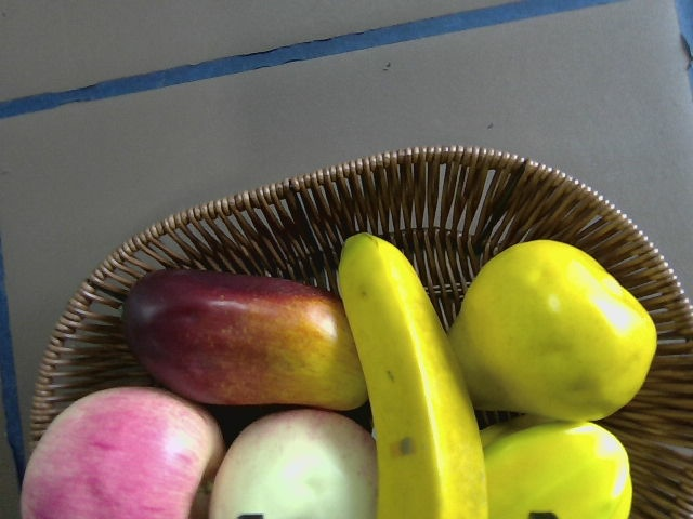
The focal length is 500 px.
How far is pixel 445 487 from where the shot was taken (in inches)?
6.47

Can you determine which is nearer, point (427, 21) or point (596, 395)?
point (596, 395)

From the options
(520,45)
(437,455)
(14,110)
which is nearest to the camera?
(437,455)

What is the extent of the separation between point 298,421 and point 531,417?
9.9 centimetres

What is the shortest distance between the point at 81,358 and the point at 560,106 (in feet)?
0.910

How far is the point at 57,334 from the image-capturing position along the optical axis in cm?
23.8

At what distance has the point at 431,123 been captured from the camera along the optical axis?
0.887ft

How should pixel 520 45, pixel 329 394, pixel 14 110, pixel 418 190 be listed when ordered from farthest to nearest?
1. pixel 14 110
2. pixel 520 45
3. pixel 418 190
4. pixel 329 394

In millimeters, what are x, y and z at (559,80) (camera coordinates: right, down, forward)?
(112, -94, 265)

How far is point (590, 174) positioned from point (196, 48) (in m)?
0.228

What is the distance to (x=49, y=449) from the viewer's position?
19.9 cm

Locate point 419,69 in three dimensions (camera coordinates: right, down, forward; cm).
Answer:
(3.9, -10.2, 27.2)

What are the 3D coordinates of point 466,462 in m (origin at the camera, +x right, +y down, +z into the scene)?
(0.041, 0.070, 0.172)

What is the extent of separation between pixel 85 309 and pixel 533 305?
204 mm

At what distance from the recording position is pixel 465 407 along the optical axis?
0.183 m

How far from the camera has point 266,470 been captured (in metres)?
0.196

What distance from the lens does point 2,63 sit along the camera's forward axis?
11.69 inches

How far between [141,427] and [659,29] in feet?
1.037

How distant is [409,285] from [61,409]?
0.600ft

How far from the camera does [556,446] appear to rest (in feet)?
0.657

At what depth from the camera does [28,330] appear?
0.289m

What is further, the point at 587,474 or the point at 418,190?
the point at 418,190

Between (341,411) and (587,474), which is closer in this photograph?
(587,474)
